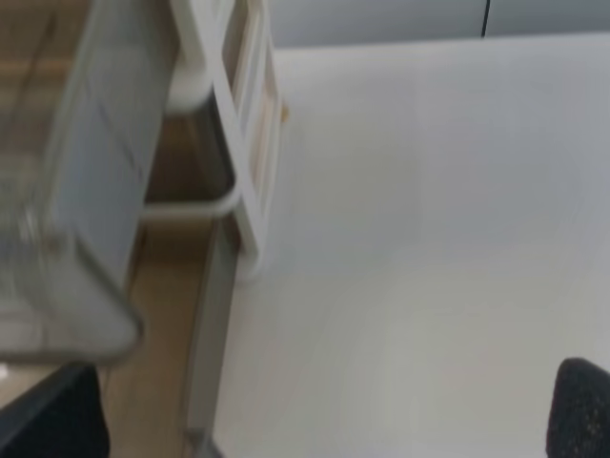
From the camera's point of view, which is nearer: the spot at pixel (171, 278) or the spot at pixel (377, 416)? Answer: the spot at pixel (377, 416)
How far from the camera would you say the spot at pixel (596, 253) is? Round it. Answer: 40 cm
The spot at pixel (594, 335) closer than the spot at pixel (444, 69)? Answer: yes
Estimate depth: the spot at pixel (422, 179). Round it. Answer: 45 cm
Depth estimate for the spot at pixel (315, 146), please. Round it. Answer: 47 cm
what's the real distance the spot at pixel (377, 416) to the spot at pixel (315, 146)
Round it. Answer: 22 cm
